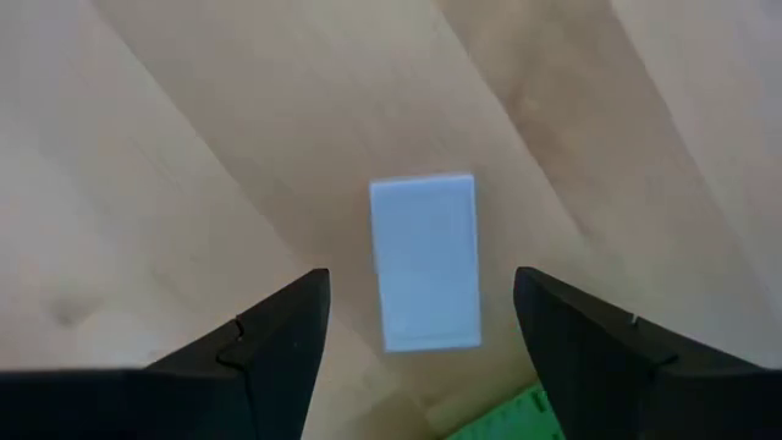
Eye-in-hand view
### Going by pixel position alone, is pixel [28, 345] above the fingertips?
no

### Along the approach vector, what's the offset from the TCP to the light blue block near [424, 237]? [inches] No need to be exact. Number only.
1

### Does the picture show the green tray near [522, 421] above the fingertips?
no

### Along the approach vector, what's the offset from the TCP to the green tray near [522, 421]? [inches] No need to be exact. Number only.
1

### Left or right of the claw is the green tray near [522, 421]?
right

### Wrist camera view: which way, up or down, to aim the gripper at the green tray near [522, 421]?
down

